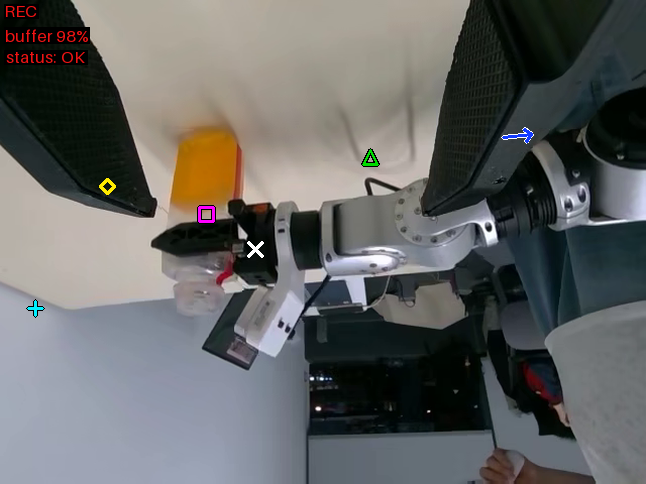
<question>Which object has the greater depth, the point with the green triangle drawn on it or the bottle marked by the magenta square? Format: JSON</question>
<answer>{"estimate": "point with the green triangle drawn on it"}</answer>
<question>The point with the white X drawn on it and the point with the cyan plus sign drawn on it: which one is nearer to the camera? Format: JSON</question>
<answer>{"estimate": "point with the white X drawn on it"}</answer>
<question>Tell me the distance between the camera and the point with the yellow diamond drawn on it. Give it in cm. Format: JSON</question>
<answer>{"estimate_cm": 8.3}</answer>
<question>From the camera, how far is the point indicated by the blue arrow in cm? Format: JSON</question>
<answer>{"estimate_cm": 6.5}</answer>
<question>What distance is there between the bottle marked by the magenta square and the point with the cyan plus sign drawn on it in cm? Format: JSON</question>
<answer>{"estimate_cm": 66.4}</answer>
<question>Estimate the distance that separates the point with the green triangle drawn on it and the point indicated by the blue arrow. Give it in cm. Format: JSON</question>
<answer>{"estimate_cm": 32.9}</answer>
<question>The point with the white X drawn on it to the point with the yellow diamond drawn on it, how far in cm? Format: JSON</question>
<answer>{"estimate_cm": 22.4}</answer>
